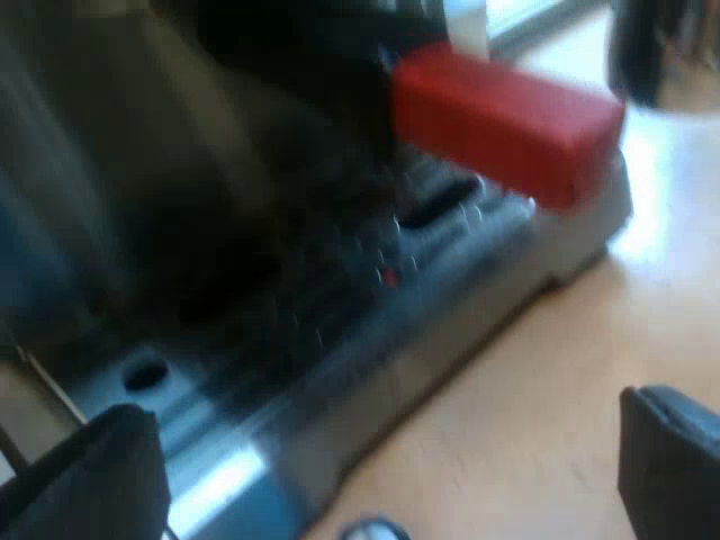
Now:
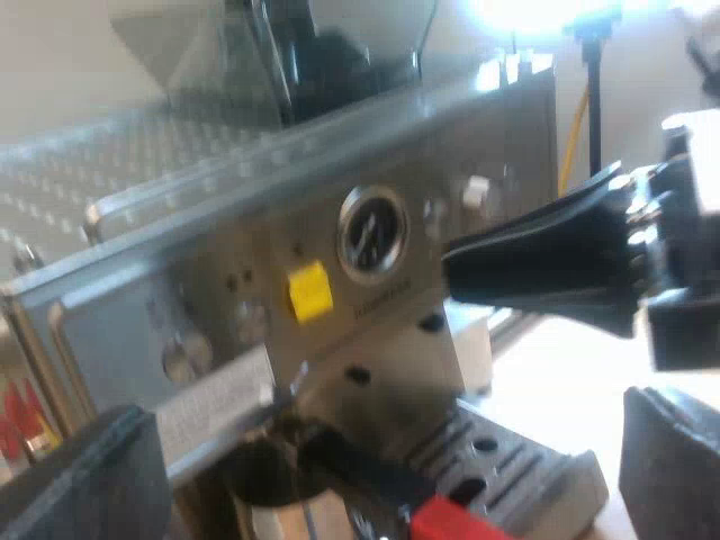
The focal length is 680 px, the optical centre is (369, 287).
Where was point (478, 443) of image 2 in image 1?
hidden
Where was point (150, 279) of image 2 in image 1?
out of view
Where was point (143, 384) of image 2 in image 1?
out of view
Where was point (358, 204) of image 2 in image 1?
out of view
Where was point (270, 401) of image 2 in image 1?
out of view
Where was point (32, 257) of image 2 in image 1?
out of view
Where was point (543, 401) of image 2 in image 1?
hidden
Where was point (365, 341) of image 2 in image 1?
out of view
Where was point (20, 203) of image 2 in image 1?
out of view
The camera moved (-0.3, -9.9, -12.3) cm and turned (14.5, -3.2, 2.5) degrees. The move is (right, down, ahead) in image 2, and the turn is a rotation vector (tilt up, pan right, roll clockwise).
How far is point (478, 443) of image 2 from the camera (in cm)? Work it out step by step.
In image 1: hidden, so can't triangulate
Depth: about 51.7 cm
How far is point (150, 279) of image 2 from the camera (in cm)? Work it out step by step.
In image 1: out of view, so can't triangulate
Depth: about 24.5 cm
